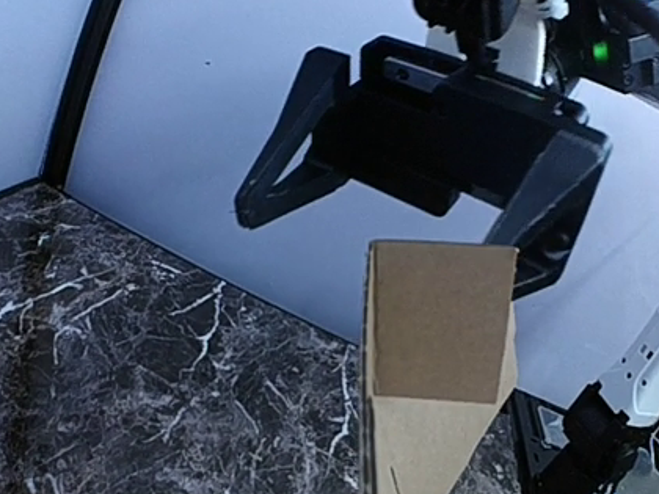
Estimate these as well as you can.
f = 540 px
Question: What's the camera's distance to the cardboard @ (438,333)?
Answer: 15.0 cm

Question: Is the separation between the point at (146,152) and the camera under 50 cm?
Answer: nope

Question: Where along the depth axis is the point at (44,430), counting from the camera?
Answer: 35.9 cm

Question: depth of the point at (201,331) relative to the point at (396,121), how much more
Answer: 33.0 cm

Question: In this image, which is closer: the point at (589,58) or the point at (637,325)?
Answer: the point at (589,58)

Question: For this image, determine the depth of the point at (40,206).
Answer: 61.6 cm

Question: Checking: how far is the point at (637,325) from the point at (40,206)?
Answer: 82.4 cm

